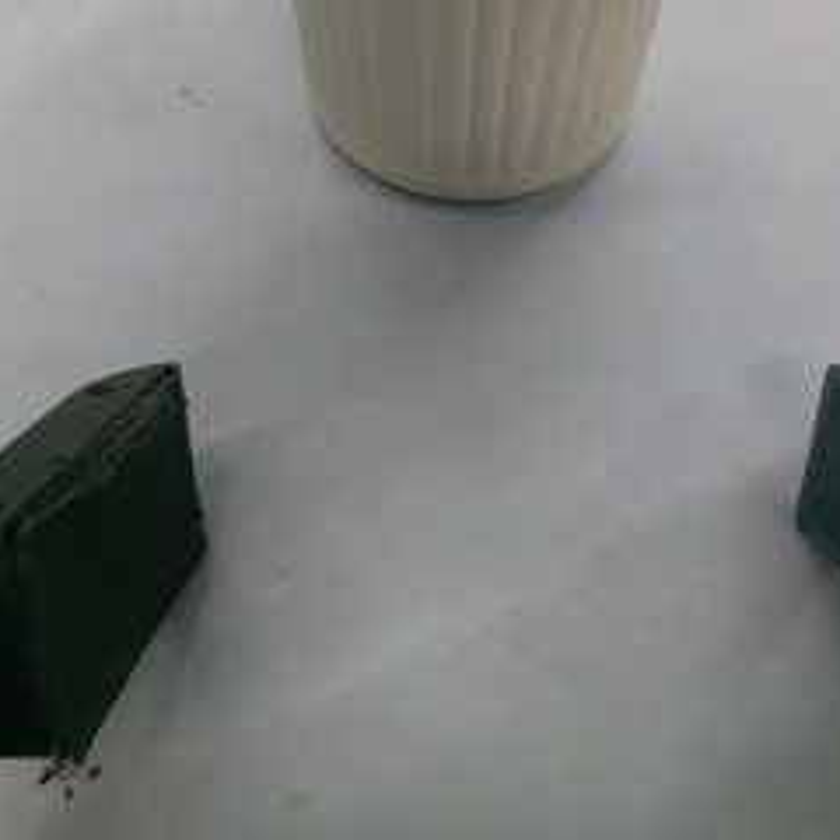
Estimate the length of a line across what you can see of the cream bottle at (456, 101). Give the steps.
Actual size ≈ 5.1 cm
Endpoints: (309, 101), (631, 101)
Size in pixels = 631 − 309 = 322 px
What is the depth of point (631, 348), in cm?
11.4
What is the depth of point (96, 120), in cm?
13.0
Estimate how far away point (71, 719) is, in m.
0.07
